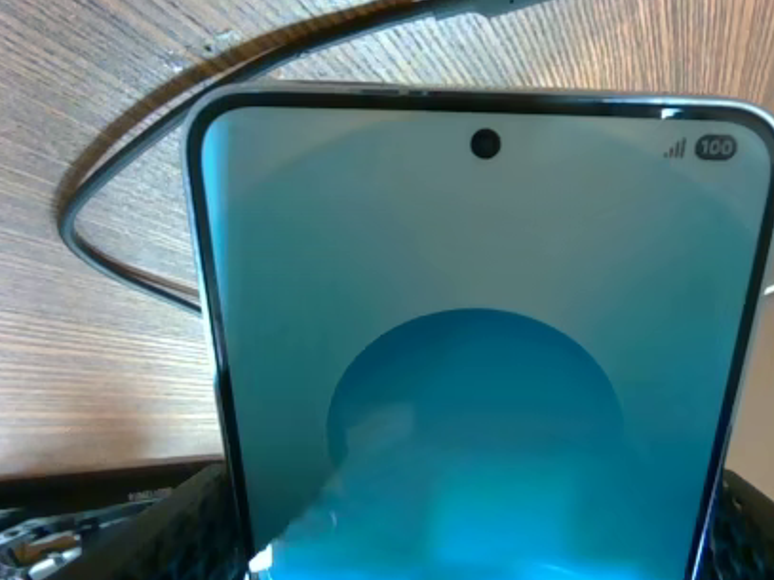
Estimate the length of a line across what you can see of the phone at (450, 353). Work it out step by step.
Actual size ≈ 6.8 cm
Edges: (213, 353), (744, 353)
Apparent size = 744 - 213 = 531 px
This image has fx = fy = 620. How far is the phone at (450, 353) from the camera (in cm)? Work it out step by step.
Depth = focal length · actual size / apparent size = 620 · 6.8 / 531 = 7.9 cm
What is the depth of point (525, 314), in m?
0.08
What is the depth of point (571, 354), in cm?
7.9
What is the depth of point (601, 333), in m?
0.08
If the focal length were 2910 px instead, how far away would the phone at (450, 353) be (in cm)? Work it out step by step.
Depth = focal length · actual size / apparent size = 2910 · 6.8 / 531 = 37.3 cm
